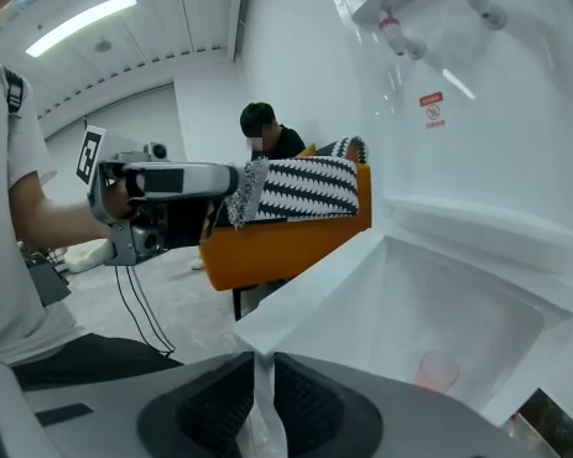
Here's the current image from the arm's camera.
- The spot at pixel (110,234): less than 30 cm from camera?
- Yes
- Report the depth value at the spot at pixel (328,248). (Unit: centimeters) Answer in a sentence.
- The camera sees the spot at pixel (328,248) at a depth of 70.9 cm.
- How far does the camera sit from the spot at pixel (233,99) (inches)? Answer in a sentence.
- The camera is separated from the spot at pixel (233,99) by 92.5 in.
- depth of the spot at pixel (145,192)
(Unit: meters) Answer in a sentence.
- The camera is separated from the spot at pixel (145,192) by 0.134 m.
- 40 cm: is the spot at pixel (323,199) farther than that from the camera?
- Yes
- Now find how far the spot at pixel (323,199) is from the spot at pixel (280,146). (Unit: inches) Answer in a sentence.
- The segment joining the spot at pixel (280,146) and the spot at pixel (323,199) has a length of 24.6 in.
